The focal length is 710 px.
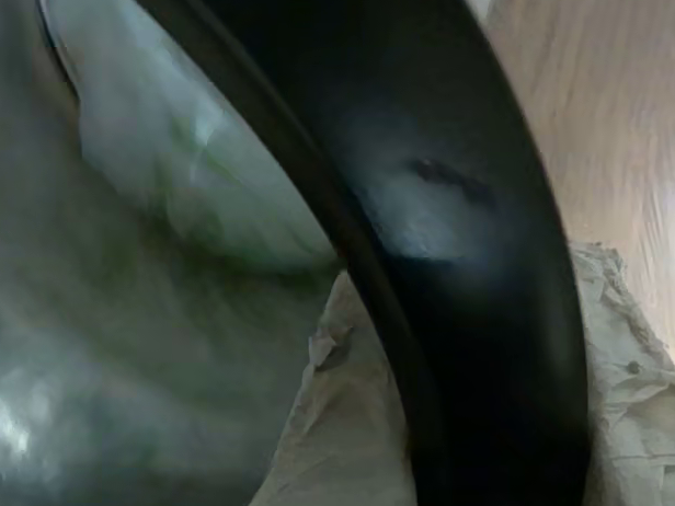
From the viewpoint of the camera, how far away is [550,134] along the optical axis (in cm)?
63.6

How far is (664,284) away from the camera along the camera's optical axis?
2.133 feet

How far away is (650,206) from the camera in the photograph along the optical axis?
2.079 ft

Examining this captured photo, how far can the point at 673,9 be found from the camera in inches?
23.06

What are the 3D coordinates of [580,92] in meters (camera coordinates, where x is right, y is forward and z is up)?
(0.217, 0.622, 0.143)

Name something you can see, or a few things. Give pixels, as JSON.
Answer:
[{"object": "trash bag", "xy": [176, 171]}]

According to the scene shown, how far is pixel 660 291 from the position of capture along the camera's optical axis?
2.139 ft

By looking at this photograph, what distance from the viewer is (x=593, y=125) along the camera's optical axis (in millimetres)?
626

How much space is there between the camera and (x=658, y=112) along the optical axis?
610 mm

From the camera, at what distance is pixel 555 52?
61.7cm

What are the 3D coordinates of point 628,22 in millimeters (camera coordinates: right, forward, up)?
(250, 596, 198)
